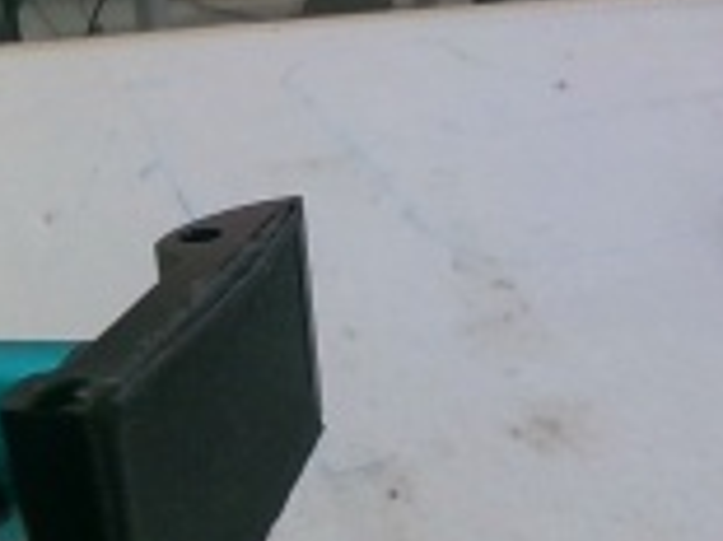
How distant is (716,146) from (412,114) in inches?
4.08

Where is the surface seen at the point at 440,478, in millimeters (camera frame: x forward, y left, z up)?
(195, -16, -39)

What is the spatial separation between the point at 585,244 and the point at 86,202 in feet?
0.446

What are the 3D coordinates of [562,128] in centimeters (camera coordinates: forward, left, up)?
(33.8, -6.8, 4.8)

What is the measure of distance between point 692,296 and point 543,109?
12.6 centimetres

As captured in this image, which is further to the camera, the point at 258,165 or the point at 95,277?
the point at 258,165

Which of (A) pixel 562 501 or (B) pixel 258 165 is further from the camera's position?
(B) pixel 258 165

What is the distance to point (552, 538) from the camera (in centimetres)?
18.0

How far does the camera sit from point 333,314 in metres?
0.245

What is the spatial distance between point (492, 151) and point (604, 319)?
0.098 meters

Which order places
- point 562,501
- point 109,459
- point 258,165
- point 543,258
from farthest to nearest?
point 258,165, point 543,258, point 562,501, point 109,459

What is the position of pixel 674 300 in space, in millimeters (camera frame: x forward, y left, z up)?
(244, -77, -8)

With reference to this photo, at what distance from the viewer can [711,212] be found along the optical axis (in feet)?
0.928

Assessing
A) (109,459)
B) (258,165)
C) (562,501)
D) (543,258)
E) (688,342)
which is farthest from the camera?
(258,165)

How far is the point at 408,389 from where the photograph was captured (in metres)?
0.219

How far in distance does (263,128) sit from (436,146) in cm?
5.7

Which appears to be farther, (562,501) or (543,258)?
(543,258)

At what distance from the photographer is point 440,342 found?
9.17 inches

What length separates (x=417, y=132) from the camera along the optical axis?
0.334 m

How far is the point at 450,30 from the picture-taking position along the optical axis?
0.425m

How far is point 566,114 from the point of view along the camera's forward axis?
1.144 ft

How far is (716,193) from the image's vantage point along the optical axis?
29.3 centimetres
